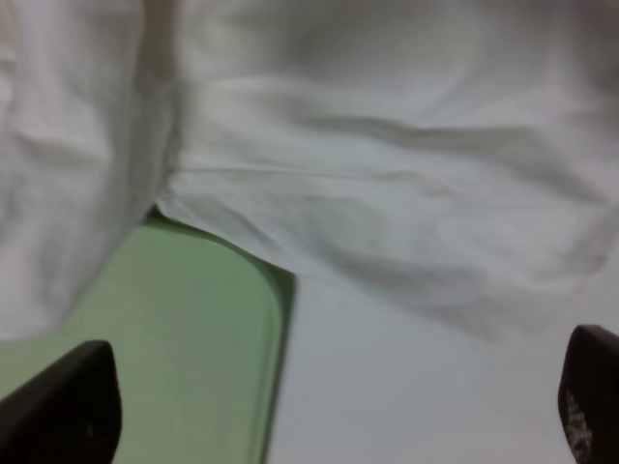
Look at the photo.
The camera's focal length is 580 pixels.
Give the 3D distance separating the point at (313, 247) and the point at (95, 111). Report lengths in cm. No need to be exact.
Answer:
That's roughly 10 cm.
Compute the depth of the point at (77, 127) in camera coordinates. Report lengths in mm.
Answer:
I'd estimate 157 mm.
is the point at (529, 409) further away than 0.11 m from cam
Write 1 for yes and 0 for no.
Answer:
1
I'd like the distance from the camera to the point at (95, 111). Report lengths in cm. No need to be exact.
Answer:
Estimated at 16 cm.
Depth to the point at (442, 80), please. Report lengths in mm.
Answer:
189 mm or so.
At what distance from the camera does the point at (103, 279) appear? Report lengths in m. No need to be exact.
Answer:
About 0.24 m.
